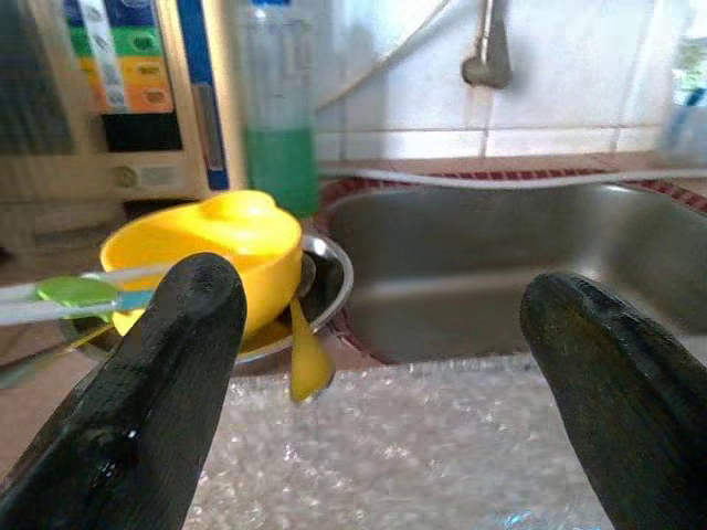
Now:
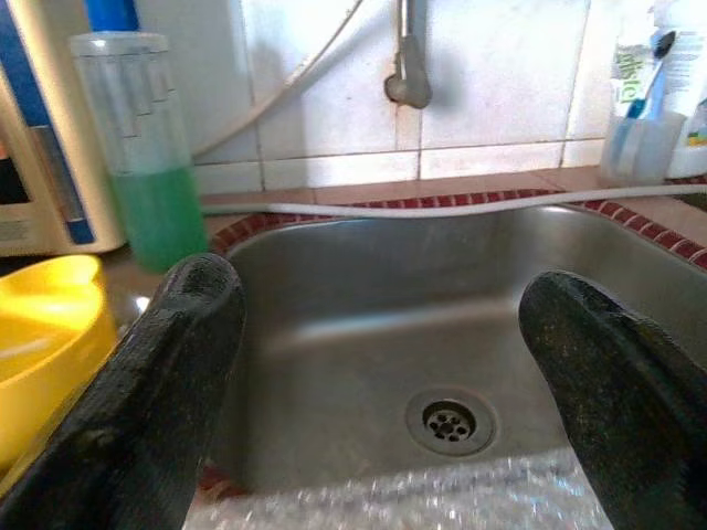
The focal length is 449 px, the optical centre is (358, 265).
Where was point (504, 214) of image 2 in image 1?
[565, 190]
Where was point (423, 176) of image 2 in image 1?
[488, 153]
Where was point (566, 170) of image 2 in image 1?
[619, 154]
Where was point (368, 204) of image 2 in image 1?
[443, 175]
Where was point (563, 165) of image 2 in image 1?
[617, 149]
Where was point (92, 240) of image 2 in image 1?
[226, 187]
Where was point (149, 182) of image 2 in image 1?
[285, 138]
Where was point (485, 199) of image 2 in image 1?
[548, 175]
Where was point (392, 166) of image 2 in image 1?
[461, 142]
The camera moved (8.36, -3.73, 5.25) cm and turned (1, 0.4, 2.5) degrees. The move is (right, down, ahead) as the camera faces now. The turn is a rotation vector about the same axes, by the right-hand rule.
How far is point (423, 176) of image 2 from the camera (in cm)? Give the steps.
Match in image 1: (488, 153)
Lens distortion: small
With the camera's turn undone = (488, 153) rotated by (-1, -0.4, -2.5) degrees = (479, 156)
Parallax in x = 479 − 423 = 56 px
Pixels from centre = 479 − 358 = 121 px
Depth = (focal length × move right − pixels from centre × move ahead) / parallax = (449 × 8.36 − 121 × 5.25) / 56 = (3753.64 − 635.25) / 56 = 3118.39 / 56 = 55.7 cm
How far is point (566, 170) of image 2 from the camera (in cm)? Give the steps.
Match in image 1: (619, 154)
Lens distortion: small
With the camera's turn undone = (619, 154) rotated by (-1, -0.4, -2.5) degrees = (609, 152)
Parallax in x = 609 − 566 = 43 px
Pixels from centre = 609 − 358 = 251 px
Depth = (focal length × move right − pixels from centre × move ahead) / parallax = (449 × 8.36 − 251 × 5.25) / 43 = (3753.64 − 1317.75) / 43 = 2435.89 / 43 = 56.6 cm
